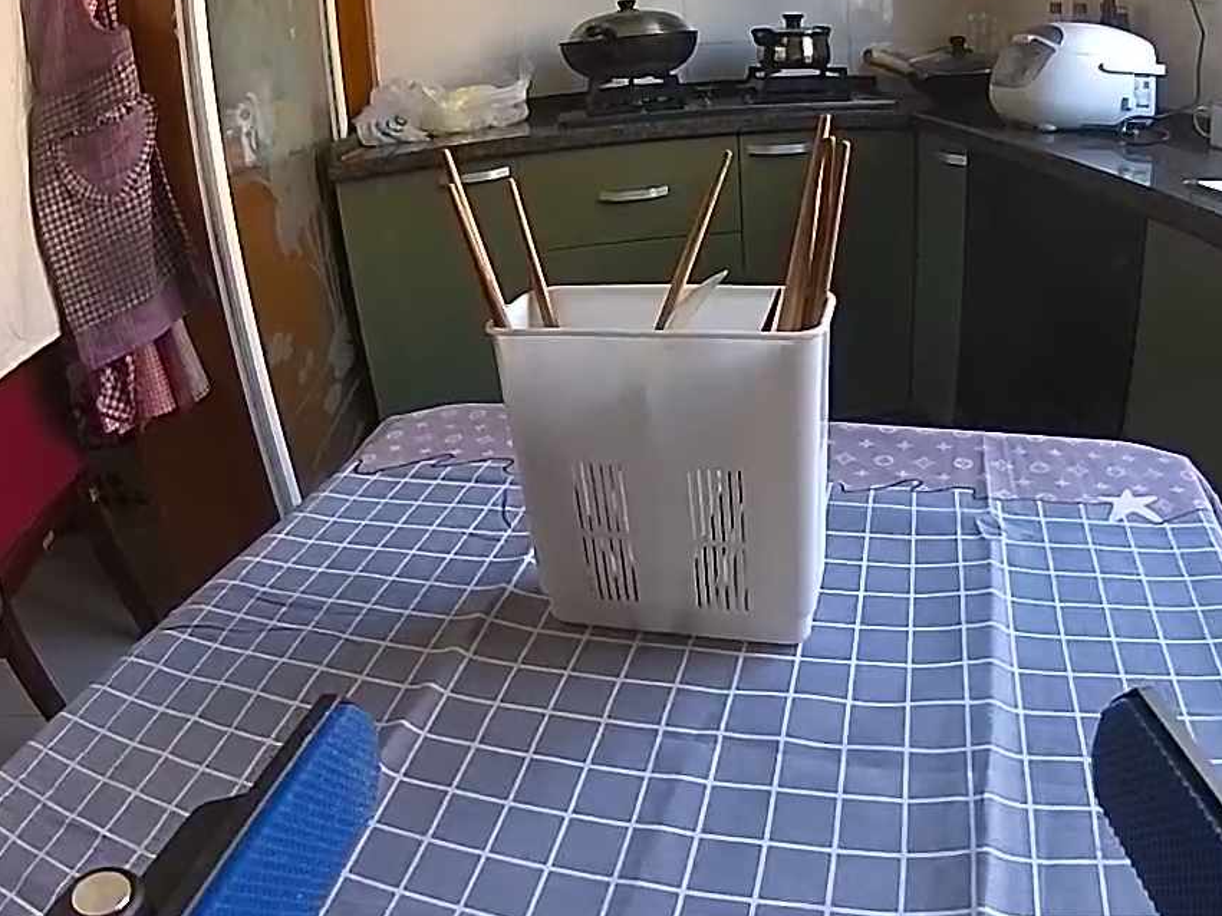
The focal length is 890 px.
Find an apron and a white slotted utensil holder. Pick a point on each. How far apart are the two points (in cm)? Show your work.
Apron: at (95, 122), depth ≈ 100.1 cm
White slotted utensil holder: at (669, 467), depth ≈ 37.5 cm
Difference in the image plane ≈ 104.8 cm
Depth difference = 100.1 - 37.5 = 62.6 cm
Total distance = √(difference in the image plane² + depth difference²) = √(104.8² + 62.6²) = 122.1 cm
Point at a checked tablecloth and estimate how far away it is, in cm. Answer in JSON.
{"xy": [734, 883], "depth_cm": 29.5}
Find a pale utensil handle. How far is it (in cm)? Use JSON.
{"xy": [698, 293], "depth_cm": 39.6}
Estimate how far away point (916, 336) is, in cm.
204.3
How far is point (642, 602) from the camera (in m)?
0.42
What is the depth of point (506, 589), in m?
0.46
